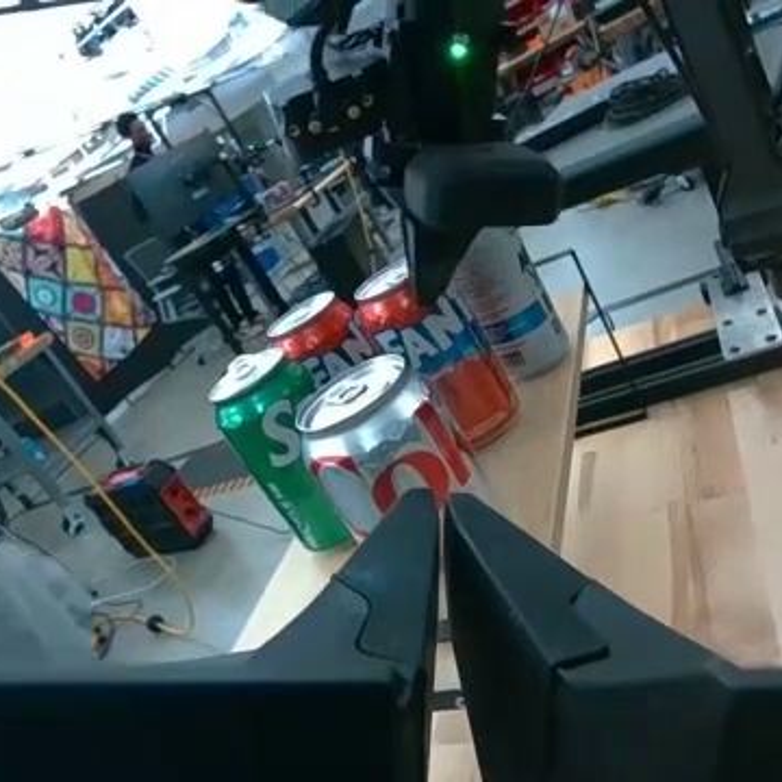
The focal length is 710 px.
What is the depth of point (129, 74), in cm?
472.4
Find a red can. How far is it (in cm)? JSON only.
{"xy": [318, 335], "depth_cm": 46.4}
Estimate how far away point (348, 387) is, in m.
0.306
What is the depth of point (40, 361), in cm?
414.5
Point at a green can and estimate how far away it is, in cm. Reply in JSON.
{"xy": [261, 389], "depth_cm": 40.1}
